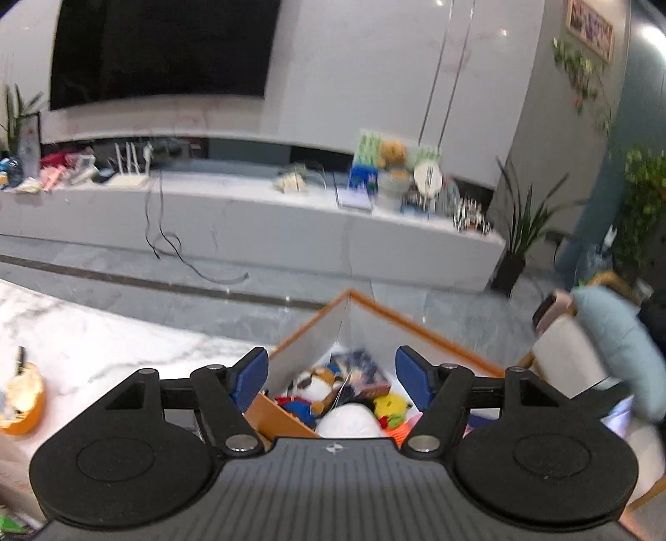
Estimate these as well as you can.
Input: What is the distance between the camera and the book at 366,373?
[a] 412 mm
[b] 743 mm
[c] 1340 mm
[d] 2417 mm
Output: a
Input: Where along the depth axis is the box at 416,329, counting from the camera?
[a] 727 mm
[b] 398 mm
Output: b
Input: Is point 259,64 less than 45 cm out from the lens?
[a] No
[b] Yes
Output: a
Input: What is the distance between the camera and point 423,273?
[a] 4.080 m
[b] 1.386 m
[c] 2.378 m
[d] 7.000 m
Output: b
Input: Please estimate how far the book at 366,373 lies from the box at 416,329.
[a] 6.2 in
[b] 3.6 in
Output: b
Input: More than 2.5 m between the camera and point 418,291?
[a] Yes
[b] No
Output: b
